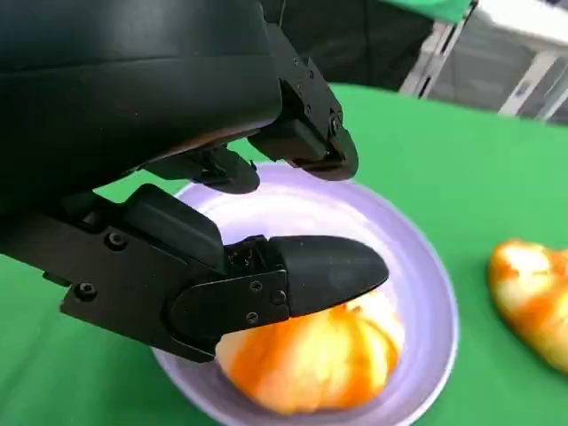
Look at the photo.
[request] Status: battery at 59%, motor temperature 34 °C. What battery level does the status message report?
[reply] The battery is at 59%.
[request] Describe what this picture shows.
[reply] A black robotic hand reaches over a pale purple plate holding a bread-like item on a green surface, with another similar item to the right.
[request] The bread at <311, 359> — depth? [metres] Digits only.
[reply] 0.161
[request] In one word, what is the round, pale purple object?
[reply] Plate
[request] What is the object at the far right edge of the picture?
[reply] It looks like a piece of bread, cream-coloured with orange-brown patches.
[request] What's the distance to the point at <475, 101> from the camera position? [metres] Digits only.
[reply] 2.395
